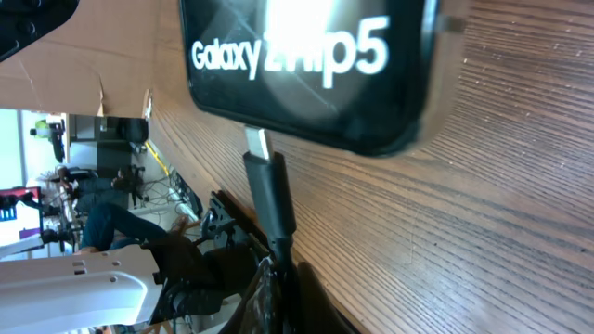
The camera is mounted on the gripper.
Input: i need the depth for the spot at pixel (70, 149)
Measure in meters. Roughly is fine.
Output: 3.25 meters
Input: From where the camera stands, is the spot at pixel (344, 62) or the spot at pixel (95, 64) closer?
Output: the spot at pixel (344, 62)
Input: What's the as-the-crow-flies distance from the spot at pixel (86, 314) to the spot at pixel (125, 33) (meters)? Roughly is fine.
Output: 0.64 meters
